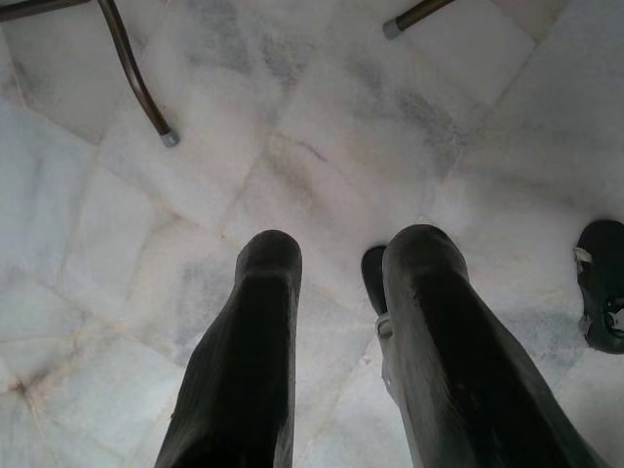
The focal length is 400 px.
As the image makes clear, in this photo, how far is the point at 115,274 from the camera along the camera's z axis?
67.1 centimetres

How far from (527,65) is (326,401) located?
57.5cm

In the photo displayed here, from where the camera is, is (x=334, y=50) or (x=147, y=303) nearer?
(x=334, y=50)

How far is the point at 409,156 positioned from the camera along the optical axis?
0.580 meters

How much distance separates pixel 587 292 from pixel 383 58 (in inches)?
17.25

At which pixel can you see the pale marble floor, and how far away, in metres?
(321,118), 0.594 metres

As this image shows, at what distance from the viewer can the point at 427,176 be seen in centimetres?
57.9

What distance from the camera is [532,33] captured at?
543 millimetres

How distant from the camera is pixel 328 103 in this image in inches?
23.25

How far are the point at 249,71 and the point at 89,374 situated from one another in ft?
1.911

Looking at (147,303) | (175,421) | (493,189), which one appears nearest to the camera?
(175,421)

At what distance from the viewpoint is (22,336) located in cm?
71.3

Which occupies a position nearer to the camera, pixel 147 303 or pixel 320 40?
pixel 320 40

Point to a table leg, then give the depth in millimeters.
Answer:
[136,87], 549 millimeters

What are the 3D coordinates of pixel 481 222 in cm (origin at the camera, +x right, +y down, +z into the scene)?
(24.1, -1.7, 57.4)

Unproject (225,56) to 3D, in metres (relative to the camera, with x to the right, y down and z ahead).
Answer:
(-0.136, -0.274, 0.608)

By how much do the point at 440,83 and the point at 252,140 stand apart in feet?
0.946

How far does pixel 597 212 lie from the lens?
1.788 feet

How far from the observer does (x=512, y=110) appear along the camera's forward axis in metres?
0.554
